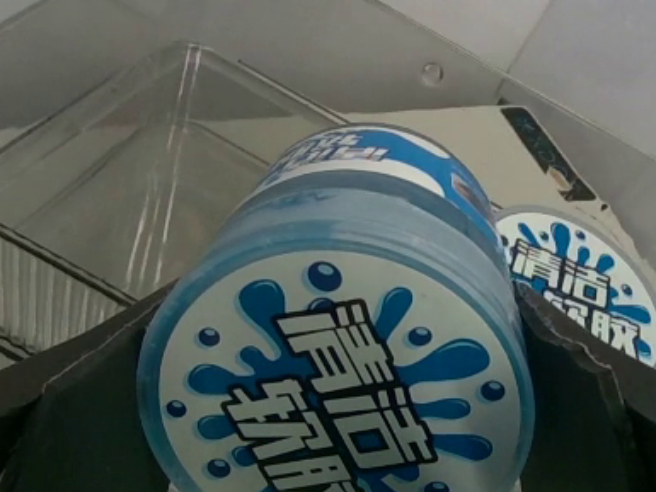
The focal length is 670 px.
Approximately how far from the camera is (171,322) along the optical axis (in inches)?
4.38

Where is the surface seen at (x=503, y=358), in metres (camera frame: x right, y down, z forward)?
(0.028, 0.018, 0.106)

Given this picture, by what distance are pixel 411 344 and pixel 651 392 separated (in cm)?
3.7

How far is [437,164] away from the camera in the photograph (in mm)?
144

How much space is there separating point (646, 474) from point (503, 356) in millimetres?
36

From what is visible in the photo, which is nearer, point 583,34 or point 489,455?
point 489,455

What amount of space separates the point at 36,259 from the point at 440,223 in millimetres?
113

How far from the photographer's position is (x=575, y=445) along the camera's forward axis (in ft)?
0.314

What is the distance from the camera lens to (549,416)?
0.110 meters

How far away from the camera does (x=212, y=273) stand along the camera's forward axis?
0.355 ft

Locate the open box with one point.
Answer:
(38, 198)

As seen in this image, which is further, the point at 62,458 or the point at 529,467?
the point at 529,467

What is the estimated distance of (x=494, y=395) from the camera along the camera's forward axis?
0.355ft

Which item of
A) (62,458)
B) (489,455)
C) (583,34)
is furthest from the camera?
(583,34)

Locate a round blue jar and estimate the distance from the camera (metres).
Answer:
(338,394), 0.113 metres

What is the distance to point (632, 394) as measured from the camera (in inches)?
3.30

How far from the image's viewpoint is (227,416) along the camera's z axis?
4.59 inches

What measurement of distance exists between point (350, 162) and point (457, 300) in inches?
1.65

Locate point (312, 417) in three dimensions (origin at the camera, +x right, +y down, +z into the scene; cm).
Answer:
(-0.2, 2.9, 11.6)
